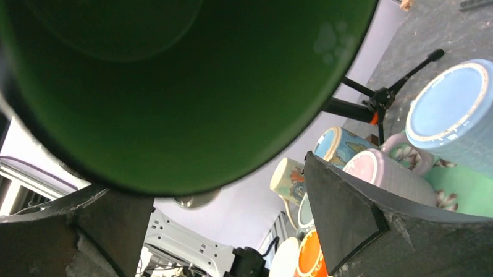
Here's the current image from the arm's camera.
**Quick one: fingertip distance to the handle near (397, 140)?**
293 mm

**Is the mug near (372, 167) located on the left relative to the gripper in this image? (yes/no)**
No

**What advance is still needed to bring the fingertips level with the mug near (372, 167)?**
95 mm

